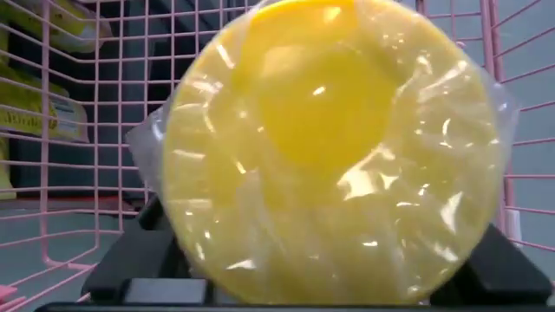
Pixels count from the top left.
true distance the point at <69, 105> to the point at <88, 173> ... 4 inches
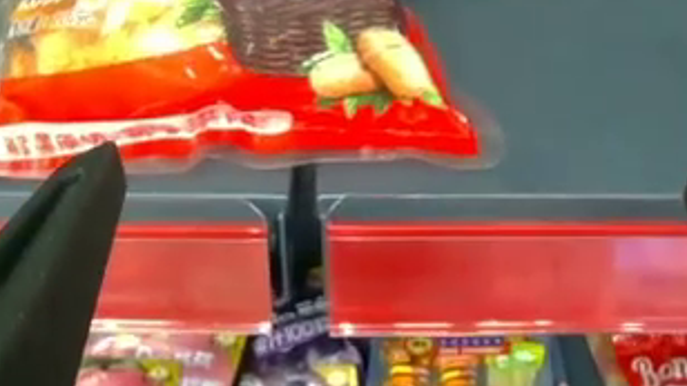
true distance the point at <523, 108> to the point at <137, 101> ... 5 inches
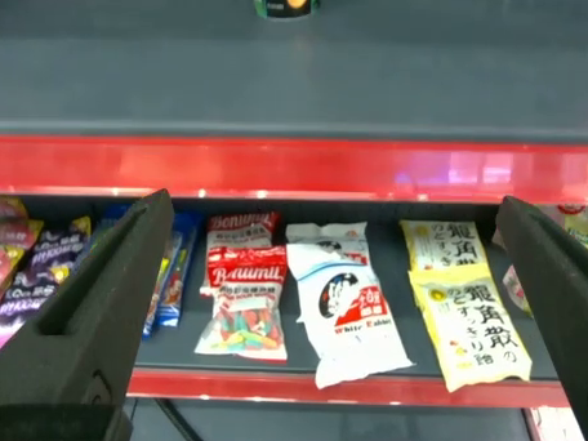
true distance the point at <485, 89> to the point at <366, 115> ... 4 inches
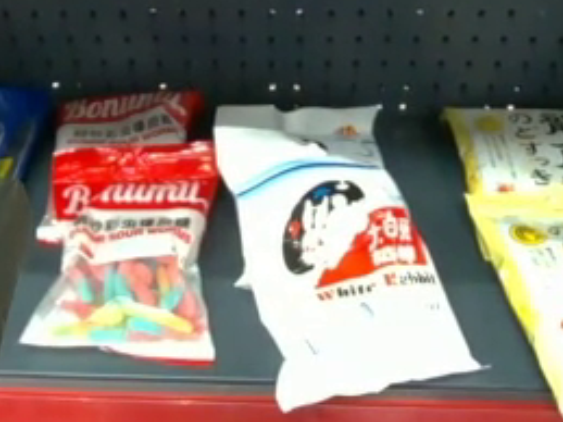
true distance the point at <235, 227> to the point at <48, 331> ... 6 inches
